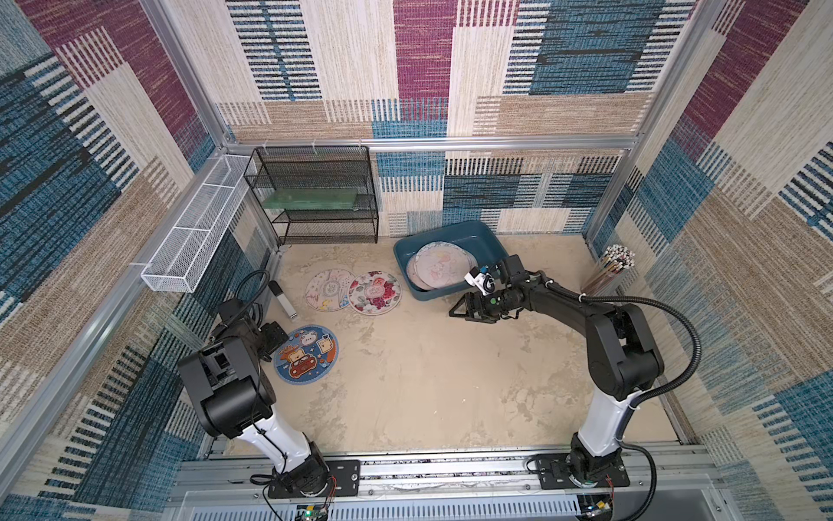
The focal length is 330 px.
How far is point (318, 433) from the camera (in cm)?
81.8
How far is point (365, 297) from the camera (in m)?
1.065
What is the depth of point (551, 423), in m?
0.825
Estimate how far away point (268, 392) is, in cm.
50.2
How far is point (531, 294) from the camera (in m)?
0.701
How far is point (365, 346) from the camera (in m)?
0.963
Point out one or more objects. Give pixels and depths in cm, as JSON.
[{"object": "teal plastic storage box", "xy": [489, 251], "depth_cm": 117.2}]
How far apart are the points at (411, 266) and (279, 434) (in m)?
0.677
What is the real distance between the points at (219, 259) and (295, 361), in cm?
36.0
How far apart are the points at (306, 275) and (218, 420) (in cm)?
71.4
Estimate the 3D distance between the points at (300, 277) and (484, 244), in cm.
65.5
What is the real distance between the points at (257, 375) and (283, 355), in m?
0.486
